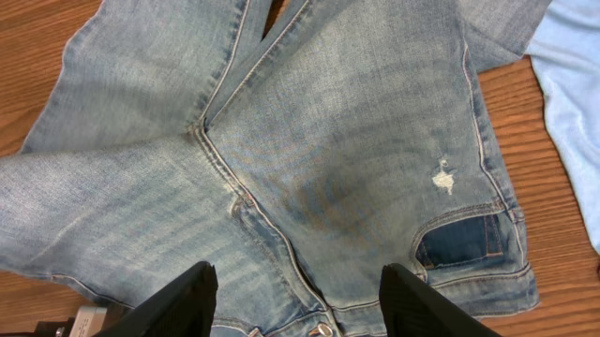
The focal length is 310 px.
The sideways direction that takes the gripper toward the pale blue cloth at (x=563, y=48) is right.
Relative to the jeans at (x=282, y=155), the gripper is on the right.
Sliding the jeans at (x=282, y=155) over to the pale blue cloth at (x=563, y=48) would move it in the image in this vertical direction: up.
